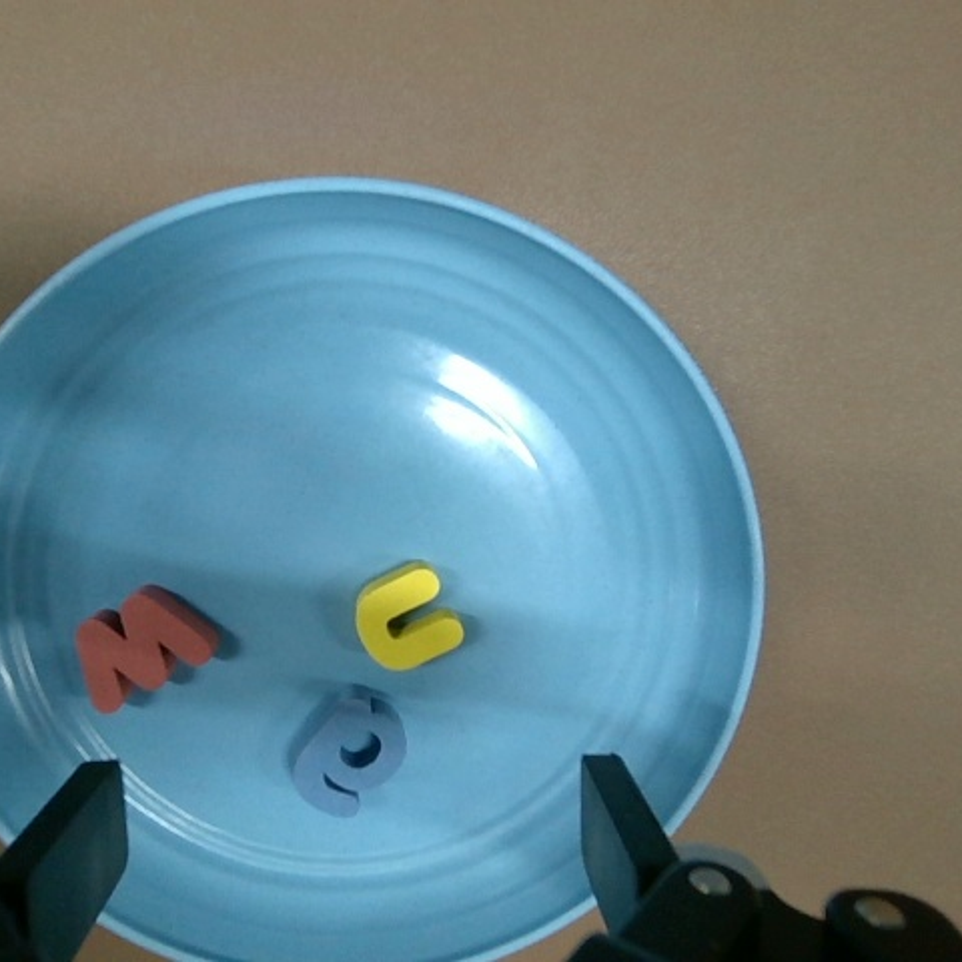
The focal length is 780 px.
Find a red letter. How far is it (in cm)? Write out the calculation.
Location: (145, 646)
Opposite edges: (85, 672), (199, 613)
Span in the image = sqrt((199 - 85)^2 + (672 - 613)^2) = 128 px
Actual span: about 3.2 cm
Depth = focal length * actual span / span in the image = 780 * 3.2 / 128 = 19.5 cm
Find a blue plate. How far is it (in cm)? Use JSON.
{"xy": [602, 421], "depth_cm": 18.9}
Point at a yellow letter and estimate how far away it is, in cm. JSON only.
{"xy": [377, 624], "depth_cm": 19.3}
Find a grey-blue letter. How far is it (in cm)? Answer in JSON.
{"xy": [345, 748], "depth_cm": 20.4}
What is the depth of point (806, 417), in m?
0.200
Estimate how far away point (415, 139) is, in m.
0.183
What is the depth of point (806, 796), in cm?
22.1
